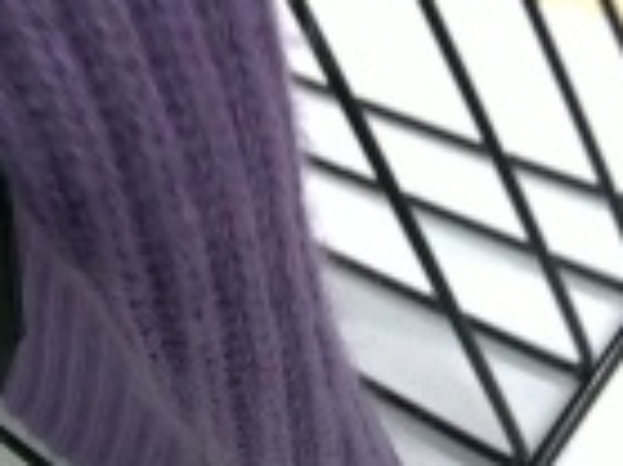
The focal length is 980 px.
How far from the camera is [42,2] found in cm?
9.6

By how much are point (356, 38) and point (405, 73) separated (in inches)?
1.23

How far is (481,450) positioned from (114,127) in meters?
0.150

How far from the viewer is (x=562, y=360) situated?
243mm

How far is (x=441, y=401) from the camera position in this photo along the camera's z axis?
9.48 inches

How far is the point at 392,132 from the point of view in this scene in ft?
1.049

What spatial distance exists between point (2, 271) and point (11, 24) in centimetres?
2.5

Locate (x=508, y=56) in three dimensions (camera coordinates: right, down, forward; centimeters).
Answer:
(6.9, -6.3, 34.4)

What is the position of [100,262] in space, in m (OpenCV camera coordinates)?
(-0.023, 0.003, 0.106)

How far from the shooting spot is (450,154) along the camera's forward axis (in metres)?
0.307

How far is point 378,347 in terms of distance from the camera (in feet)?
0.838

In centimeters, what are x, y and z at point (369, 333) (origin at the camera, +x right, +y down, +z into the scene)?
(1.5, 2.6, 25.9)

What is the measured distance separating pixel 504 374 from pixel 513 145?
0.295ft

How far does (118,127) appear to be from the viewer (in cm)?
10.5

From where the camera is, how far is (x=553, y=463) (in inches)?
8.89

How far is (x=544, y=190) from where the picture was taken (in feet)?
0.958
